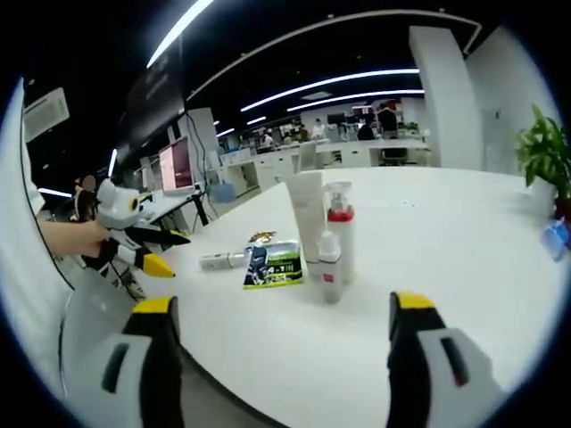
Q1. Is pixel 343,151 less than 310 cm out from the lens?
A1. Yes

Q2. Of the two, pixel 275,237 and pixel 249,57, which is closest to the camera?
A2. Pixel 275,237

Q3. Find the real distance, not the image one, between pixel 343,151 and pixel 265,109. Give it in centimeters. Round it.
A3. Approx. 404 cm

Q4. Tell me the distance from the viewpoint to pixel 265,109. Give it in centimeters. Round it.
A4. Approx. 517 cm

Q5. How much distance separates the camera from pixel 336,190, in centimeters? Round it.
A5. Approx. 25 cm

